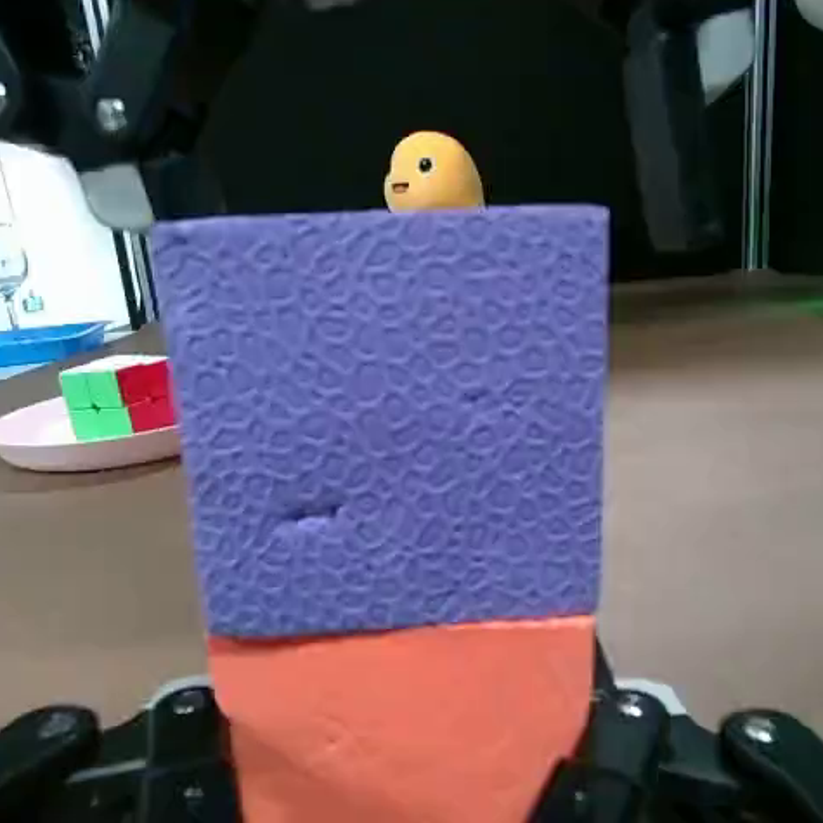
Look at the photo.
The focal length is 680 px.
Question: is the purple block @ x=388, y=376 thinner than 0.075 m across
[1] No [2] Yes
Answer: [2]

